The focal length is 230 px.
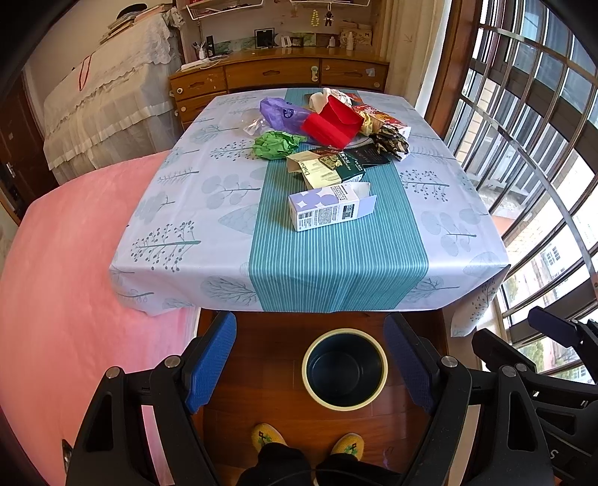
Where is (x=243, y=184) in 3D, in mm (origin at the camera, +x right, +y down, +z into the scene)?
(-104, -116, 353)

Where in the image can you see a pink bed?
[56,280]

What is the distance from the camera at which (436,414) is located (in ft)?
0.162

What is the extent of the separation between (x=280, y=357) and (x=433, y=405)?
0.843 metres

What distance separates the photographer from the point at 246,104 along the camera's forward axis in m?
0.549

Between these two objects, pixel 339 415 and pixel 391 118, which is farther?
pixel 339 415

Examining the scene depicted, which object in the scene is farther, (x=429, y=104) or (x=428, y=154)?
(x=429, y=104)

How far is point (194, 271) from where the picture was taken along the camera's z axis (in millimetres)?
274

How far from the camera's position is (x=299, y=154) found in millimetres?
335

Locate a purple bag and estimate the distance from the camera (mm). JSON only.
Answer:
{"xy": [280, 113], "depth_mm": 397}

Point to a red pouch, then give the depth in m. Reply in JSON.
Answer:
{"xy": [333, 120], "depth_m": 0.405}

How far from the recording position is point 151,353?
1.212 ft

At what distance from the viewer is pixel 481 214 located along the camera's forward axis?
1.083ft

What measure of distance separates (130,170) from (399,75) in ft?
3.877

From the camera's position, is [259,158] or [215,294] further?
[259,158]

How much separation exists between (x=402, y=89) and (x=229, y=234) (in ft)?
3.183

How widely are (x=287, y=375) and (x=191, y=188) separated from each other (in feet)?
2.364

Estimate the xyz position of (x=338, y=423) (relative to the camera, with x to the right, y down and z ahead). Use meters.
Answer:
(0.113, 0.615, 0.678)

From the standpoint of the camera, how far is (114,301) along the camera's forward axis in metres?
0.375

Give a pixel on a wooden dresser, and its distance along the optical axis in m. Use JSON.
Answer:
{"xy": [277, 74], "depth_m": 0.901}

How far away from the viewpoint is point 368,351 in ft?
2.198
